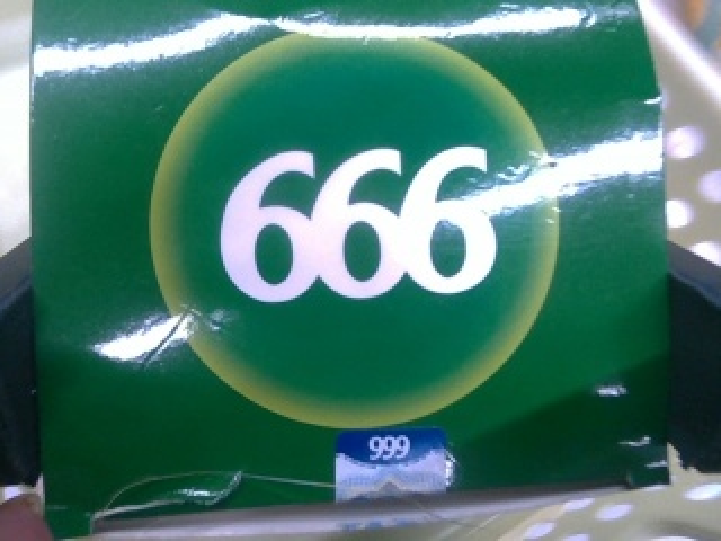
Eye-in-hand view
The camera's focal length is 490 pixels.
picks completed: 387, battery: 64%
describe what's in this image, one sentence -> A shiny green package with a large white number in a yellow-edged circle sits between two dark gripper jaws, with a pale surface with light spots behind it.
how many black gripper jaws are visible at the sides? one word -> Two
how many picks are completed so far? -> 387 picks have been completed.
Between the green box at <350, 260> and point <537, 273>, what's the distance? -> 27 mm
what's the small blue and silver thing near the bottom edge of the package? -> a small label reading 999
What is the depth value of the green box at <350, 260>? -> 68 mm
